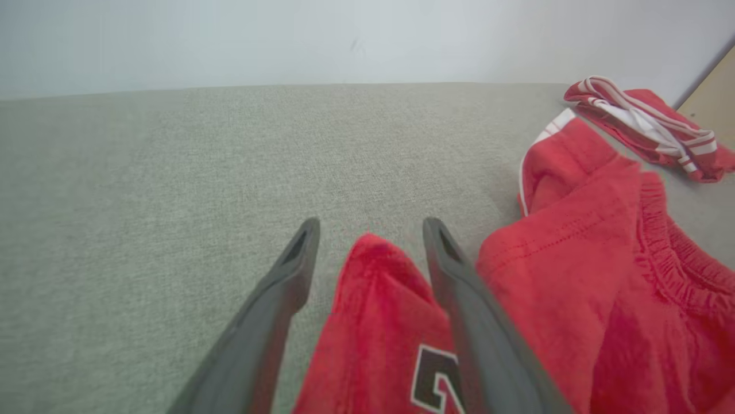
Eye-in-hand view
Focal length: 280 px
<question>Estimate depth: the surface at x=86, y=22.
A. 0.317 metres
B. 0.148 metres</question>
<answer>A</answer>
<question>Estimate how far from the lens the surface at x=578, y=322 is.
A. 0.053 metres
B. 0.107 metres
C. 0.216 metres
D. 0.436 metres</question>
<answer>B</answer>
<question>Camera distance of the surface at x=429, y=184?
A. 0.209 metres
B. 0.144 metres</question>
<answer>A</answer>
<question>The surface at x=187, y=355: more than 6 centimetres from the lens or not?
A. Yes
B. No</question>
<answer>A</answer>
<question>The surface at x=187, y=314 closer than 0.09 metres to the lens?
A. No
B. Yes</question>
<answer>A</answer>
